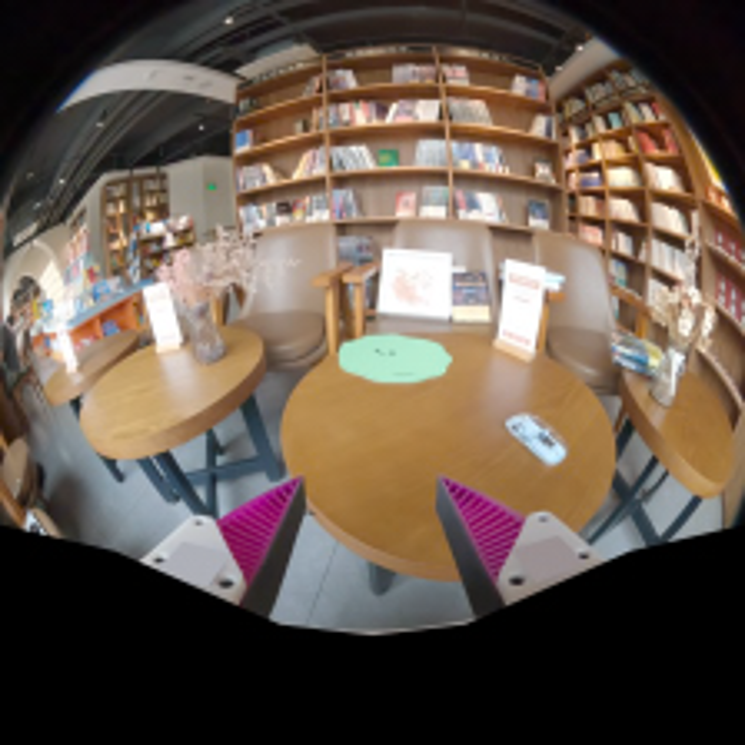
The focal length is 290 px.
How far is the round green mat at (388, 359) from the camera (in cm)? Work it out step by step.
Real span: about 24.2 cm
Edge pixels: (340, 359), (450, 359)
Span in the image = 450 - 340 = 110 px
Depth = focal length * real span / span in the image = 290 * 24.2 / 110 = 63.8 cm
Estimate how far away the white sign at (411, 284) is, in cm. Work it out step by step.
Real span: about 29.2 cm
Edge pixels: (380, 284), (450, 284)
Span in the image = 450 - 380 = 70 px
Depth = focal length * real span / span in the image = 290 * 29.2 / 70 = 121.0 cm
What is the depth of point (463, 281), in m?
1.13
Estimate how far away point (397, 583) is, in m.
0.65
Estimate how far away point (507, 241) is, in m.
2.00
